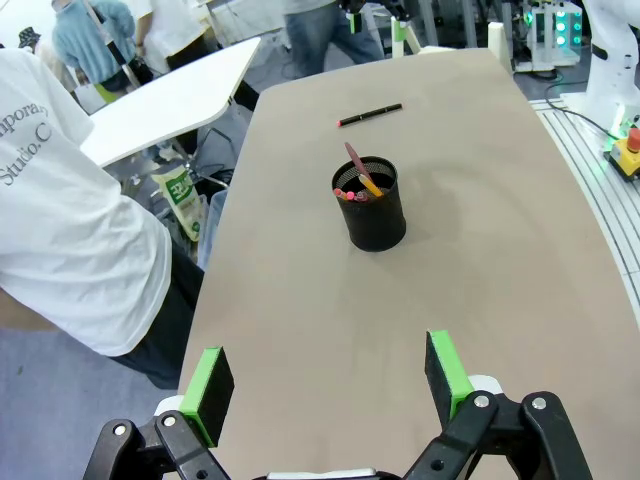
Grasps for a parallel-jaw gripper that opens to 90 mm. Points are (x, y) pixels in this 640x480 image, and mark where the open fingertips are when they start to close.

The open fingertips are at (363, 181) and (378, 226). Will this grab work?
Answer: Yes

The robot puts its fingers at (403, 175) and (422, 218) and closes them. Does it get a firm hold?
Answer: No

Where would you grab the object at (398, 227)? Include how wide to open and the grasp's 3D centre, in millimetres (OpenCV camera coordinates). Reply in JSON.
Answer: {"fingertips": [[338, 214], [403, 187]], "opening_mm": 88, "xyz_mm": [58, -59, 432]}

